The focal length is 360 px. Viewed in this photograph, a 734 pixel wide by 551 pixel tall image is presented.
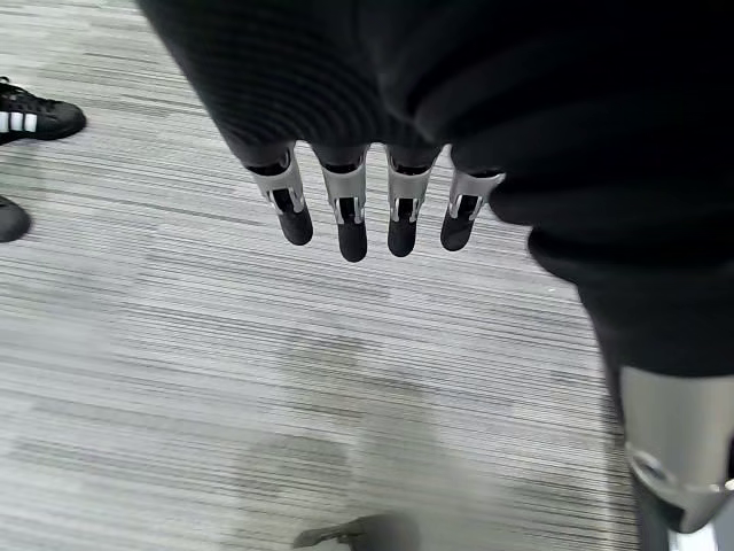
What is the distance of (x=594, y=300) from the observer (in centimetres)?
6.9

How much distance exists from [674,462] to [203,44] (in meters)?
0.119

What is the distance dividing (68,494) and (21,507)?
6.1cm

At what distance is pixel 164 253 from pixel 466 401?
1.865 ft

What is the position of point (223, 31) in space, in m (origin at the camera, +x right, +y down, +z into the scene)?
(-0.025, -0.044, 0.060)

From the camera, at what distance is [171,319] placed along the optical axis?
58.6 cm

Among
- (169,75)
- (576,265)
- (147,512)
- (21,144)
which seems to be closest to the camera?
(576,265)

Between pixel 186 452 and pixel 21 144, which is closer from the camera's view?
pixel 186 452

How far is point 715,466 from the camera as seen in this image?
2.70 inches

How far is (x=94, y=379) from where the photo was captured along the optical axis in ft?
1.778

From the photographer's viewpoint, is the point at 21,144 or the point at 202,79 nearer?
the point at 202,79

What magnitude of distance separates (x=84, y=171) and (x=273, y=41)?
0.857 metres

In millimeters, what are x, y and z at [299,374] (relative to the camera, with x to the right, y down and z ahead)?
(-118, 124, 564)

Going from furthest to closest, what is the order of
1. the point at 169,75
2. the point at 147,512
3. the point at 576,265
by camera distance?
1. the point at 169,75
2. the point at 147,512
3. the point at 576,265

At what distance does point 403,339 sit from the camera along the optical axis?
594 mm

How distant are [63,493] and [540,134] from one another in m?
0.679

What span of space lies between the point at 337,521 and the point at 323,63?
0.554m

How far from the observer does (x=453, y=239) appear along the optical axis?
17.8 cm

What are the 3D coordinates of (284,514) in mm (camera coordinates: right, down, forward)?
(-123, 298, 491)

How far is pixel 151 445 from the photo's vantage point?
0.513m

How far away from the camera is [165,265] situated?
622mm

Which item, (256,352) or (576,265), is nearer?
(576,265)

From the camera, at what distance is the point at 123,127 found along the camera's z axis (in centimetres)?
74.1
